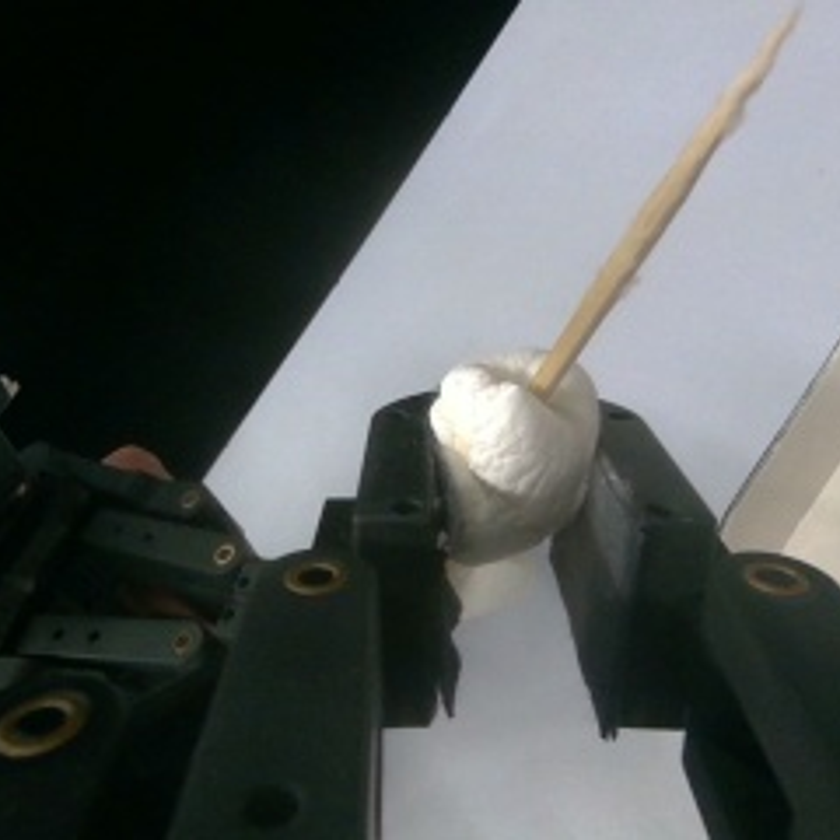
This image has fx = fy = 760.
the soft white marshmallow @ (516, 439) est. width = 2 centimetres.
